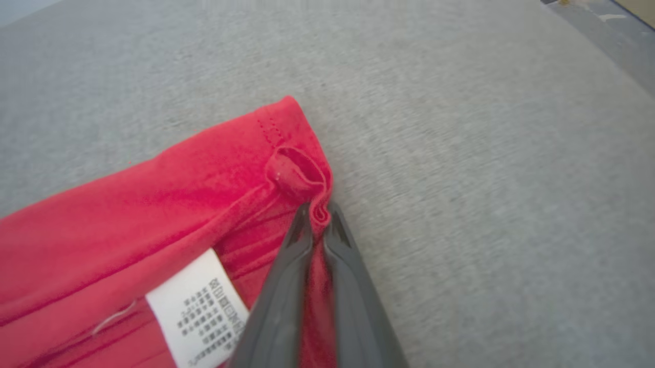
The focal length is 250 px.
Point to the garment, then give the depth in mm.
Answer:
(154, 204), 98 mm

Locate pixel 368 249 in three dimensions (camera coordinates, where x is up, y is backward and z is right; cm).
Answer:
(-1.7, -9.5, 1.5)

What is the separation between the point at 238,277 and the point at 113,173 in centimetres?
7.2

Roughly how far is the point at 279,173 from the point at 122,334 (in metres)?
0.078

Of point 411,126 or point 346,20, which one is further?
point 346,20

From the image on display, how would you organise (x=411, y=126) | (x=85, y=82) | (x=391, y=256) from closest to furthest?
(x=391, y=256)
(x=411, y=126)
(x=85, y=82)

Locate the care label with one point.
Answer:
[199,306]

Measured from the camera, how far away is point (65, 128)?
12.2 cm

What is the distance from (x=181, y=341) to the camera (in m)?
0.078

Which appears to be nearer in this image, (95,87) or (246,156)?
(246,156)

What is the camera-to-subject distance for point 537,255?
9.4 centimetres

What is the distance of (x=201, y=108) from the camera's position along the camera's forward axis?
0.400 ft

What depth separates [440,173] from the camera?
106 millimetres

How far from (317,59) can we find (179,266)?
0.389 feet

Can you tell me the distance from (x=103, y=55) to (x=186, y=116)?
0.085 meters

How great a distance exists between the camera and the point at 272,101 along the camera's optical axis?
122 millimetres

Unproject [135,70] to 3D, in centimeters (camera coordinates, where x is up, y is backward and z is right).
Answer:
(7.5, -13.6, -10.8)

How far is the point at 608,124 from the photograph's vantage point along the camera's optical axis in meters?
0.116

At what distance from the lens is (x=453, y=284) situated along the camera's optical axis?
91 millimetres
